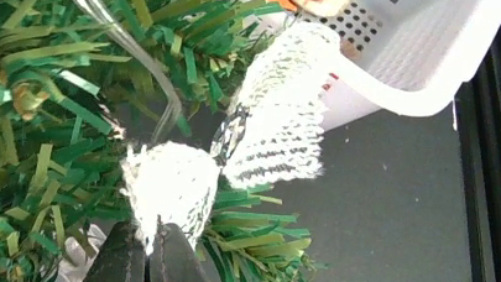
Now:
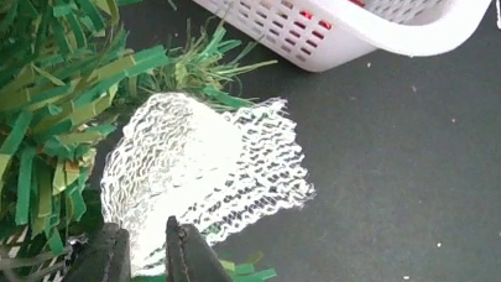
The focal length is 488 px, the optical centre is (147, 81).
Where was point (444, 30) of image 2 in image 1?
[424, 99]
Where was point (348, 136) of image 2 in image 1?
[326, 198]
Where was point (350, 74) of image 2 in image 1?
[331, 146]
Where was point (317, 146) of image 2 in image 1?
[299, 202]
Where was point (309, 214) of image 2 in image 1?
hidden
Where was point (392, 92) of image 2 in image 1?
[366, 166]
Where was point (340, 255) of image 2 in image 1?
out of view
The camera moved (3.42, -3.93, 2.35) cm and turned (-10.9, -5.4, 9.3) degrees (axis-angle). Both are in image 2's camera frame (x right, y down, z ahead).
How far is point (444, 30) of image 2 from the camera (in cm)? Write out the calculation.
Same point in image 1: (424, 99)
Lens distortion: small
Without the rotation = (424, 99) rotated by (10.9, 5.4, -9.3) degrees = (486, -49)
Disparity in y = -49 - 30 = -79 px
Pixels from centre = -49 - 81 = -130 px
Depth = (focal length * move down - pixels from centre * move ahead) / disparity = (488 * (-3.93) - (-130) * 2.35) / (-79) = (-1917.84 - (-305.5)) / (-79) = -1612.34 / (-79) = 20.4 cm
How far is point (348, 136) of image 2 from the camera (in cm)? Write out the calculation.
Same point in image 1: (326, 198)
Lens distortion: small
Without the rotation = (326, 198) rotated by (10.9, 5.4, -9.3) degrees = (385, 72)
Disparity in y = 72 - 136 = -64 px
Pixels from centre = 72 - 81 = -9 px
Depth = (focal length * move down - pixels from centre * move ahead) / disparity = (488 * (-3.93) - (-9) * 2.35) / (-64) = (-1917.84 - (-21.15)) / (-64) = -1896.69 / (-64) = 29.6 cm
